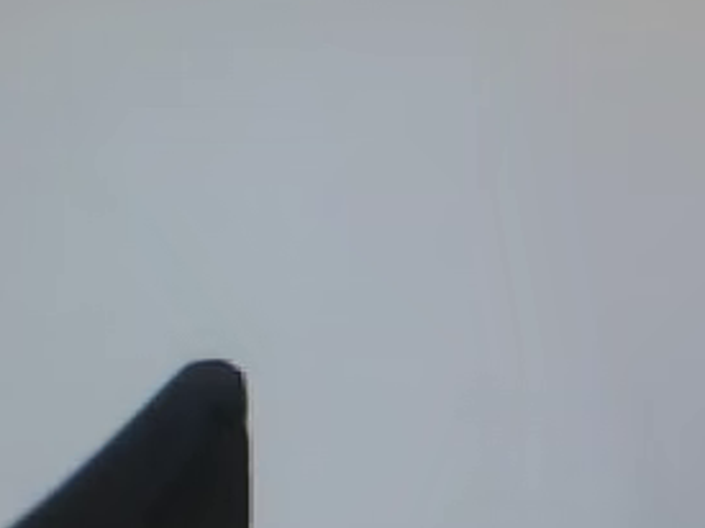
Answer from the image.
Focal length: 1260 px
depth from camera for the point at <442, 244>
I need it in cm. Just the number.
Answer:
41.1
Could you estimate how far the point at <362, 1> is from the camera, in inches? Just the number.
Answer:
18.5
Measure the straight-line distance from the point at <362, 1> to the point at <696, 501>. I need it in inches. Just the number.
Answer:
8.7
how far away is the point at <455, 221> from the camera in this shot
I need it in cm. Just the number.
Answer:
41.5
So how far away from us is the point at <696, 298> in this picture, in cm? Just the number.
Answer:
39.4
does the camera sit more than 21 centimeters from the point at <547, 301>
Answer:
yes
